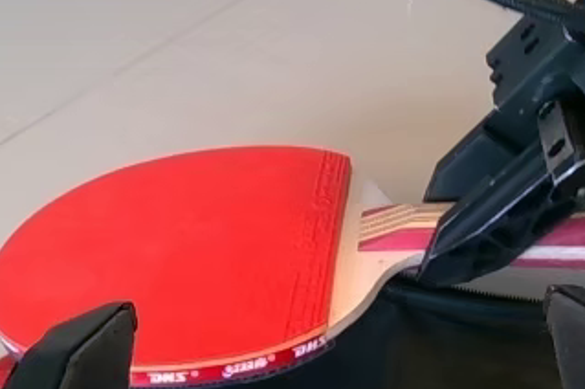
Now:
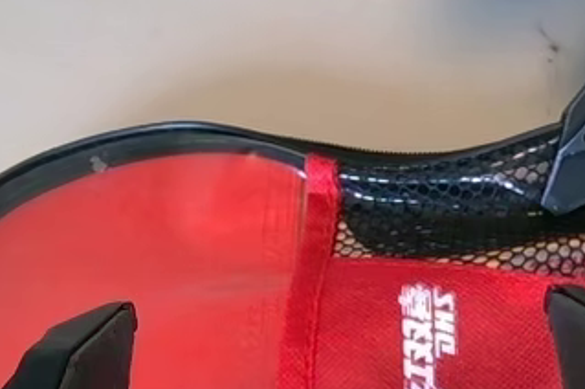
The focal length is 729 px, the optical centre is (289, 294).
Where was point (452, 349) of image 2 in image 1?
moved
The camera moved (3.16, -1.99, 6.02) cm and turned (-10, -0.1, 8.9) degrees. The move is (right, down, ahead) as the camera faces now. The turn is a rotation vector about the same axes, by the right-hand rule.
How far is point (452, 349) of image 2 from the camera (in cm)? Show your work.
In image 1: it moved, so can't triangulate
Depth ≈ 20.1 cm
